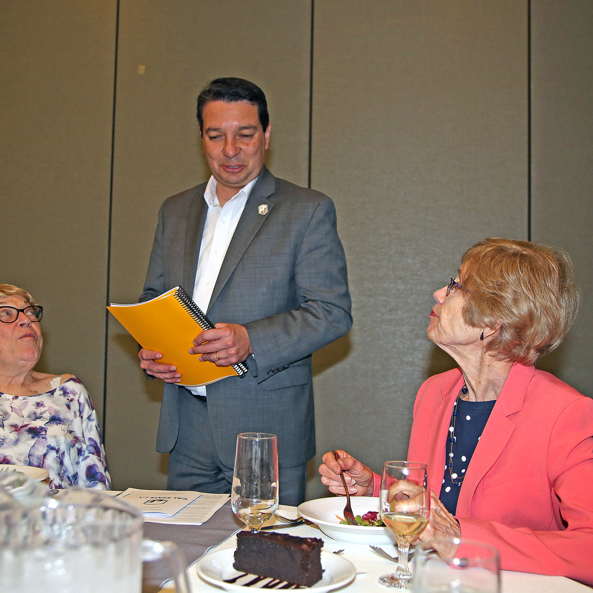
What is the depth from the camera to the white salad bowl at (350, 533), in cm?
134.1
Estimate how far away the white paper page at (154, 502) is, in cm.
162.3
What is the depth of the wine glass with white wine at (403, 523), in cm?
108.2
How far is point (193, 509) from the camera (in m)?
1.521
